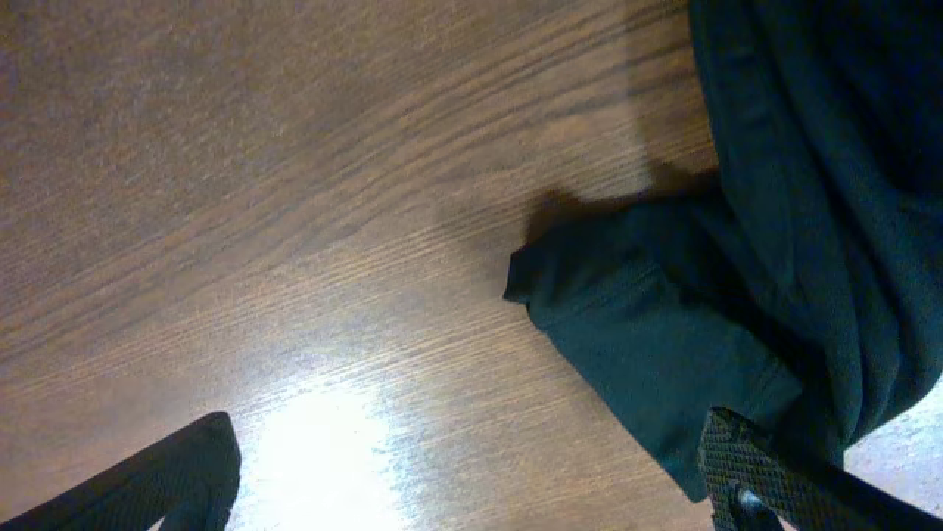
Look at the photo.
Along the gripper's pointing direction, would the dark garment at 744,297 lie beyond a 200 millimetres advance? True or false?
false

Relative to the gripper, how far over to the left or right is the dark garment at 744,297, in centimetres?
right: 9.8

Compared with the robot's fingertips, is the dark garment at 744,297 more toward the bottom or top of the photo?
top

